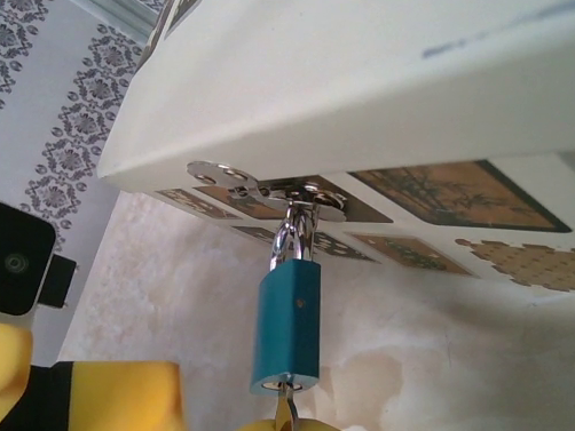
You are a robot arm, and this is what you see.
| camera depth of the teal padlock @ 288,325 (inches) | 3.5 |
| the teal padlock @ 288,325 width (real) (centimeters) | 1.3 |
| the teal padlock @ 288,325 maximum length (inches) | 1.0 |
